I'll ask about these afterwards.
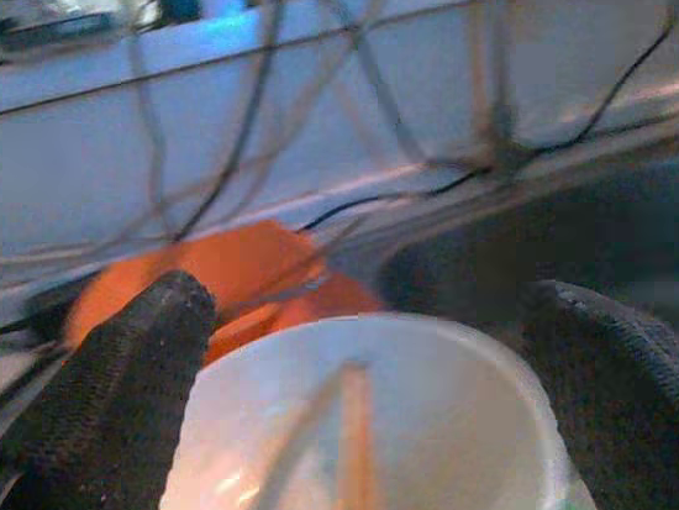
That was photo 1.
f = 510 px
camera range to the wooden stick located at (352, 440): 196 mm.
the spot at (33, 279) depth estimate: 482 mm.
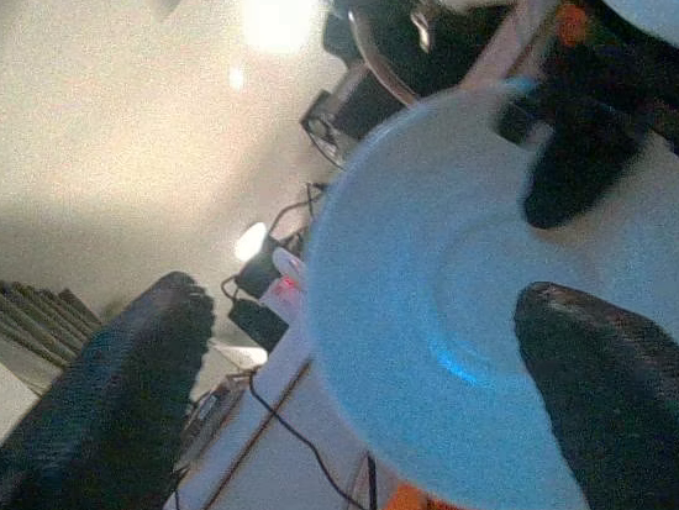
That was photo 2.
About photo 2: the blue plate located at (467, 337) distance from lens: 238 mm.
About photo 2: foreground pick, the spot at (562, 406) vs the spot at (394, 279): The spot at (562, 406).
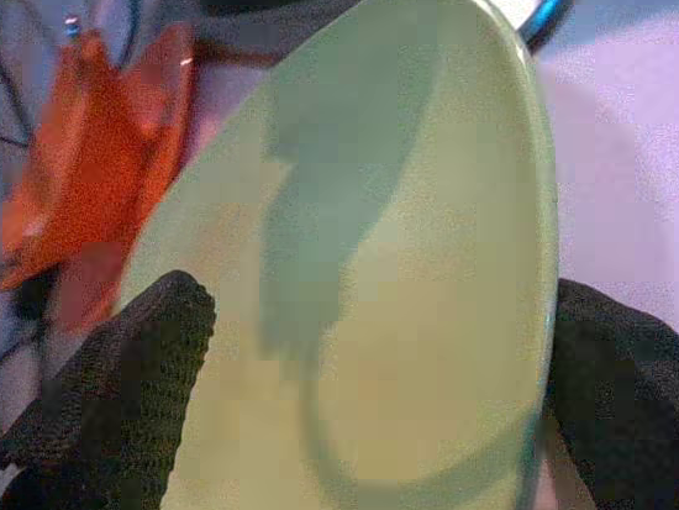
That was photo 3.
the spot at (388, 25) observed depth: 142 mm.
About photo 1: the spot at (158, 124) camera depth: 471 mm.
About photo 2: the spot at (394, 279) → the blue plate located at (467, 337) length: 44 mm.
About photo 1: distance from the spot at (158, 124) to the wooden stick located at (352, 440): 383 mm.
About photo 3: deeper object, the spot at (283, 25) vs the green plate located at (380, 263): The spot at (283, 25).
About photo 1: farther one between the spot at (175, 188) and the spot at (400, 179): The spot at (400, 179).
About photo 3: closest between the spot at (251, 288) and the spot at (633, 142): The spot at (633, 142).
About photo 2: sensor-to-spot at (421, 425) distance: 219 mm.
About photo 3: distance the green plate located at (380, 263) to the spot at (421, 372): 35 mm.
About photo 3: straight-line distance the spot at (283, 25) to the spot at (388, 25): 118 mm.
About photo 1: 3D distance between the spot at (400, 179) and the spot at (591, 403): 527 mm.
